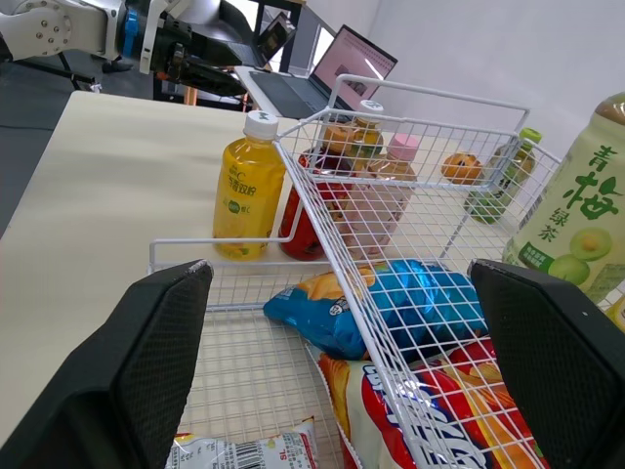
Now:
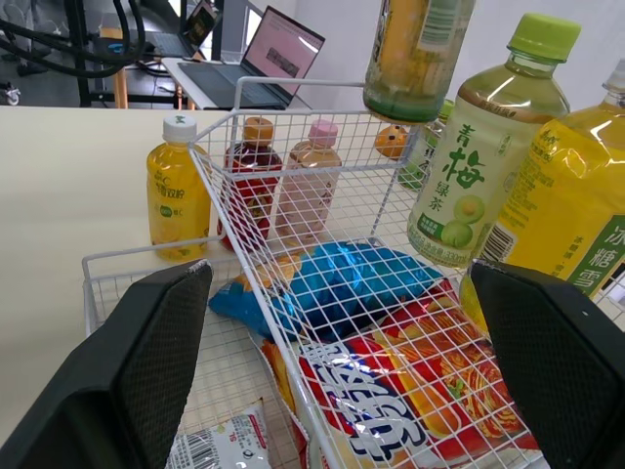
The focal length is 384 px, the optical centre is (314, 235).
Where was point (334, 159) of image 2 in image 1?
[409, 173]
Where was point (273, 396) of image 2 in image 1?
[323, 416]
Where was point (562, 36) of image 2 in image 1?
out of view
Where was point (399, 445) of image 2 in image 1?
out of view
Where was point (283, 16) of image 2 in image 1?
[357, 35]
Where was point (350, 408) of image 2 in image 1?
[418, 447]
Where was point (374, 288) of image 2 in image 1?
[446, 317]
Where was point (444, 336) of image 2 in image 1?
hidden
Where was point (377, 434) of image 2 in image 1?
out of view
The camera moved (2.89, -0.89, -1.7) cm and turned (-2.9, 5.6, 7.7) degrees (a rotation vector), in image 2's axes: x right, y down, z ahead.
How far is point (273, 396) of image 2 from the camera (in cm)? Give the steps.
Match in image 1: (323, 416)
Lens distortion: small
Without the rotation = (323, 416) rotated by (2.9, -5.6, -7.7) degrees = (308, 392)
Shift in x = 308 − 273 = 35 px
Pixels from centre = 308 − 314 = -6 px
Depth = (focal length × move right − pixels from centre × move ahead) / shift = (384 × 2.89 − (-6) × (-1.7)) / 35 = (1109.76 − 10.2) / 35 = 1099.56 / 35 = 31.4 cm
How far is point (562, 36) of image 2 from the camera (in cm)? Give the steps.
Match in image 1: out of view, so can't triangulate
Depth by eye ≈ 18.4 cm
